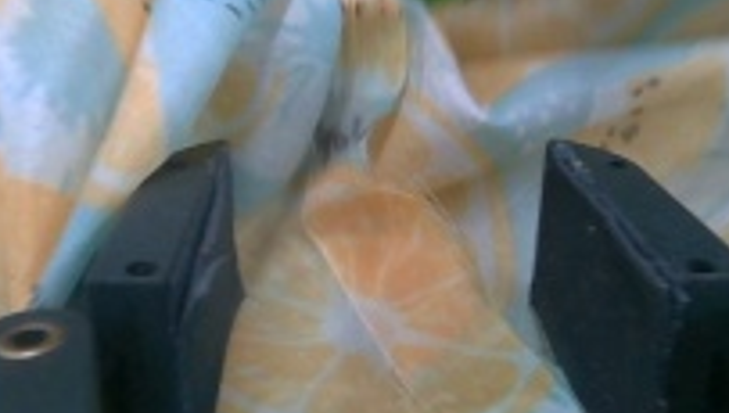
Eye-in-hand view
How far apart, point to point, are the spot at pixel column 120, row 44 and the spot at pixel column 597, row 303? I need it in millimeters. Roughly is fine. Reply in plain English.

I'd say 61 millimeters.

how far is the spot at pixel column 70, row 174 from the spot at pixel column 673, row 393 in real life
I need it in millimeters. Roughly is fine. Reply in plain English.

Close to 66 millimeters.

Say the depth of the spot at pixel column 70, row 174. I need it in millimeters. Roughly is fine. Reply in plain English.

87 millimeters from the camera.

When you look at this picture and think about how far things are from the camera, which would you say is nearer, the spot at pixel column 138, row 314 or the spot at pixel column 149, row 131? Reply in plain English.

The spot at pixel column 138, row 314 is closer.

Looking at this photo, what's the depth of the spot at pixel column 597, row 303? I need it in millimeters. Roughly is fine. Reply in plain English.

Close to 85 millimeters.

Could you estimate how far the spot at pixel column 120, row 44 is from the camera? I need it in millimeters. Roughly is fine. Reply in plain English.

88 millimeters or so.

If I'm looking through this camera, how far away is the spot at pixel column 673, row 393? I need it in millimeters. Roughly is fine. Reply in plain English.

Close to 72 millimeters.

